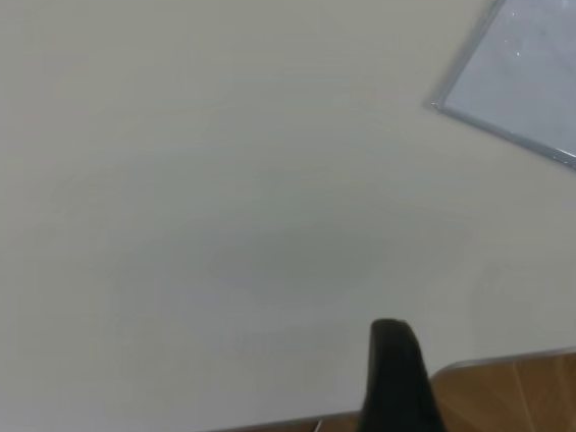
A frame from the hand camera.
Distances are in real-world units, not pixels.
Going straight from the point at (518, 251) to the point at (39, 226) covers 38.4 centimeters.
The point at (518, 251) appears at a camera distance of 48.7 centimeters.
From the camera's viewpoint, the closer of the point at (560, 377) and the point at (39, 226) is the point at (39, 226).
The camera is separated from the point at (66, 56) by 60.0 centimeters.
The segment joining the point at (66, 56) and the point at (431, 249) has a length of 38.4 centimeters.
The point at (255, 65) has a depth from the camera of 58.5 centimeters.
